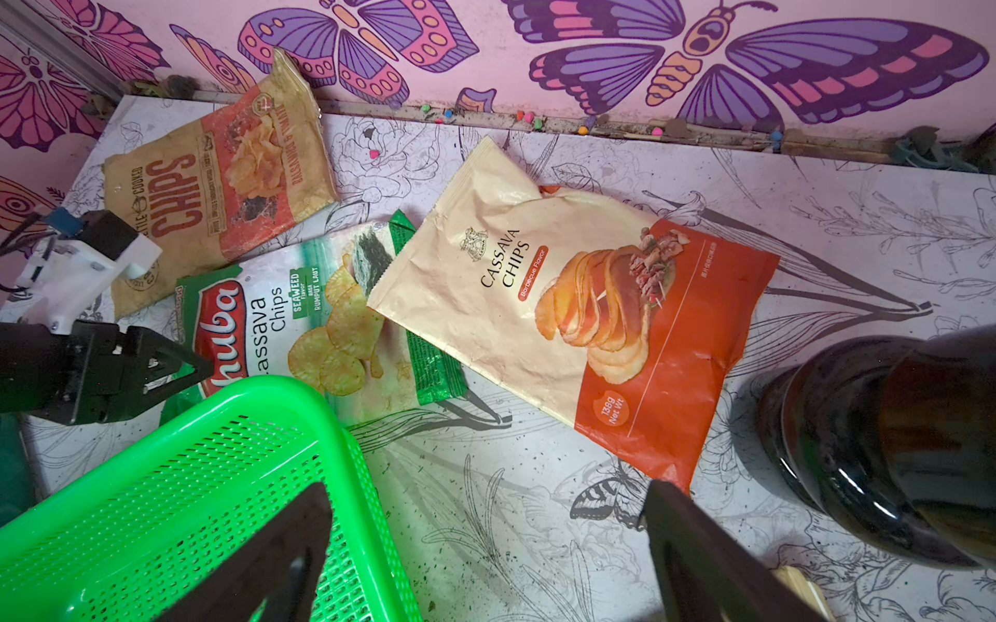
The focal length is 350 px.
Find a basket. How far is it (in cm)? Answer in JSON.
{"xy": [105, 553], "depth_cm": 28.9}
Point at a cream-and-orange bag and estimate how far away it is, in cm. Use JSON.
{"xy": [589, 303], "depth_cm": 29.8}
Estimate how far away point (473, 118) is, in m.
0.408
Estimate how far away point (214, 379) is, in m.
0.341
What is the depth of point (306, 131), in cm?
40.2
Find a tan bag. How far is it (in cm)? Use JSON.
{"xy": [212, 188], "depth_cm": 41.1}
